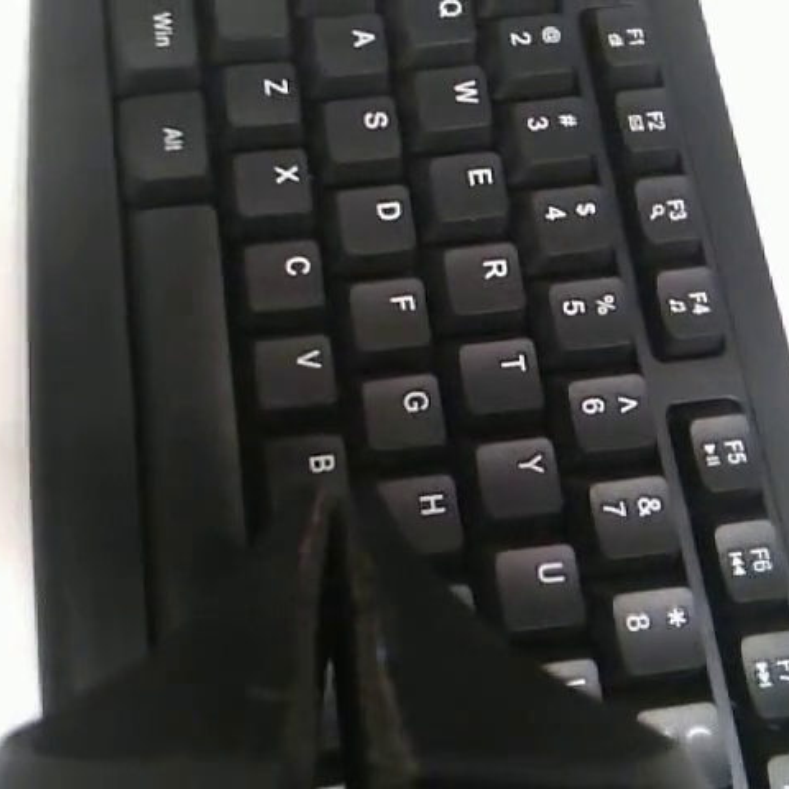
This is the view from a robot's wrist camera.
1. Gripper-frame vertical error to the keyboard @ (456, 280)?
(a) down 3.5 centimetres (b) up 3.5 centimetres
b
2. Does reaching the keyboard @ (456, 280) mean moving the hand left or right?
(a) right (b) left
a
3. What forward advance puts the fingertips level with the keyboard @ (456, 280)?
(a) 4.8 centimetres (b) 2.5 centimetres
a
